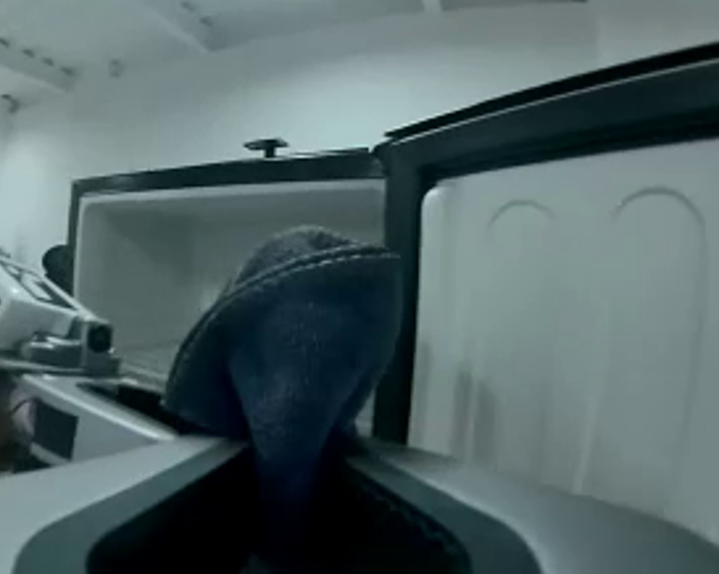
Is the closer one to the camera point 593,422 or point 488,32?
point 593,422

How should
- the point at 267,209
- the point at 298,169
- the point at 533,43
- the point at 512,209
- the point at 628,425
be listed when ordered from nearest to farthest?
the point at 628,425, the point at 512,209, the point at 298,169, the point at 267,209, the point at 533,43

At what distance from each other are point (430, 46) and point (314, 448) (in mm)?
2681

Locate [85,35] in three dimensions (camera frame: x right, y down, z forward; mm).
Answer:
(-2232, -2079, 2412)

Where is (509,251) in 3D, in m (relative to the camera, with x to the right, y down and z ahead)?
(0.073, -0.016, 0.191)

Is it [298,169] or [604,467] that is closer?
[604,467]

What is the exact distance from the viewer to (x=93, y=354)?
202 millimetres

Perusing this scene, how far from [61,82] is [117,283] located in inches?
160.65

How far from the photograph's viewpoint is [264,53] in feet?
8.412

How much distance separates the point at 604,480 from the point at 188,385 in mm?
169

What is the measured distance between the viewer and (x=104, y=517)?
0.183 feet

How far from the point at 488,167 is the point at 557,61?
247.3 cm

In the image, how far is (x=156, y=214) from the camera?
17.94 inches

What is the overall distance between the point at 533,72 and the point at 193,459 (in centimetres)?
259.2

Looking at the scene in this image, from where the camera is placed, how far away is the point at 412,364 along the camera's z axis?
0.226 m

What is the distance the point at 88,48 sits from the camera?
2.621 meters

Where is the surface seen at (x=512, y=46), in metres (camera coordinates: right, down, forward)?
(0.961, -1.407, 2.102)

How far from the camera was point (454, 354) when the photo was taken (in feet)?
0.682

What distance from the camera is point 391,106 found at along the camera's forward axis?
2.318 metres

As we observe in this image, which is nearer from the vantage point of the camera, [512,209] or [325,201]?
[512,209]

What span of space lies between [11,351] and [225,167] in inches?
9.07

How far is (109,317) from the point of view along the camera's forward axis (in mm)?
444

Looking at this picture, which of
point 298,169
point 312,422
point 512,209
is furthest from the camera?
point 298,169
